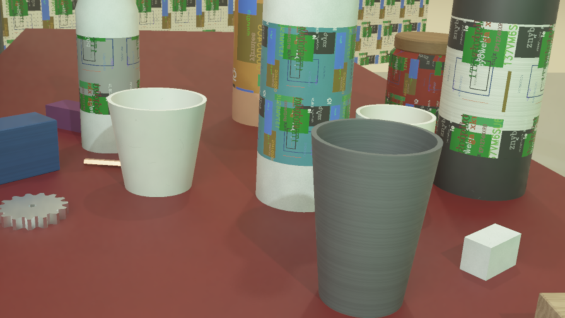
Verify: the block @ (490, 251) has smaller depth from the camera than pixel (148, 164). (yes/no)
Yes
How far away from the viewer does the gear @ (33, 211) sit?
485 mm
Next: depth of pixel (225, 55) minus depth of pixel (122, 180).
643 mm
Give the depth of the cup @ (157, 138) relative to the camera.
522 mm
What distance is pixel (445, 224) from the camera at?
523 mm
